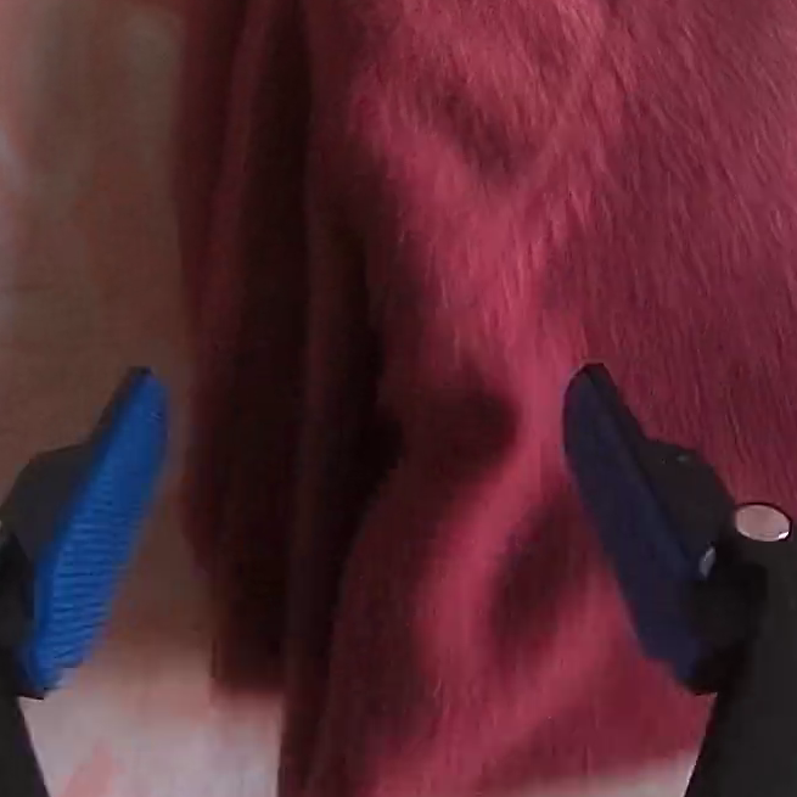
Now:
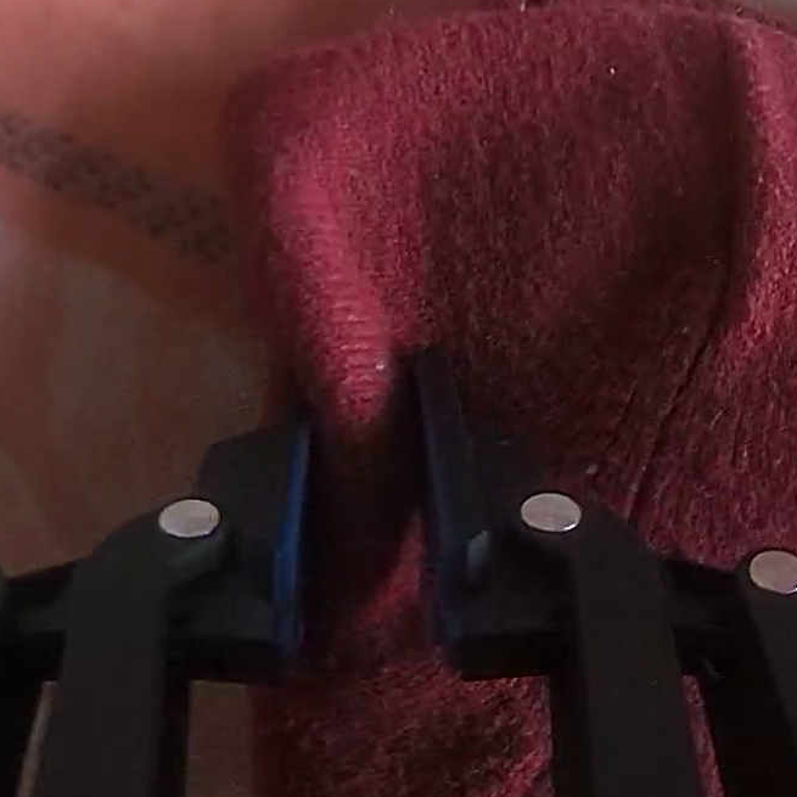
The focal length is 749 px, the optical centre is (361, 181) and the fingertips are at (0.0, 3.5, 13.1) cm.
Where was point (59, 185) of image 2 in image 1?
out of view
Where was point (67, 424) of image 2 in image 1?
[36, 85]
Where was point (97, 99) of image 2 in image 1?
out of view
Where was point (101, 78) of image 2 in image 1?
out of view
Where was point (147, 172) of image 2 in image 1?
out of view
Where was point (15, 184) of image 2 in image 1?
out of view
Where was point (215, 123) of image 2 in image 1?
out of view
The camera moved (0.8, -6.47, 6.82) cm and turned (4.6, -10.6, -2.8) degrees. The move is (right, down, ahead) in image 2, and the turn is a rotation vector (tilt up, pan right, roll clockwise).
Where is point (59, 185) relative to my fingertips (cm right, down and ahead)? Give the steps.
Same point in image 1: out of view, so can't triangulate
Estimated depth: about 16.4 cm
Right of the camera: about -7.0 cm
Down from the camera: about 0.1 cm
From the fingertips = (right, down, depth) - fingertips = (-7.0, 0.1, 16.4) - (0.0, 3.5, 13.1) = (-7.0, -3.4, 3.3) cm
Would closing now pinch that exact spot? no
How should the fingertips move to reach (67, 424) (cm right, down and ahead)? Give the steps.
Same point in image 1: (36, 85)
Lens distortion: too large to triangulate
Estimated depth: about 14.2 cm
Right of the camera: about -6.1 cm
Down from the camera: about 5.1 cm
From the fingertips = (right, down, depth) - fingertips = (-6.1, 5.1, 14.2) - (0.0, 3.5, 13.1) = (-6.1, 1.6, 1.1) cm
Would closing now pinch that exact spot? no
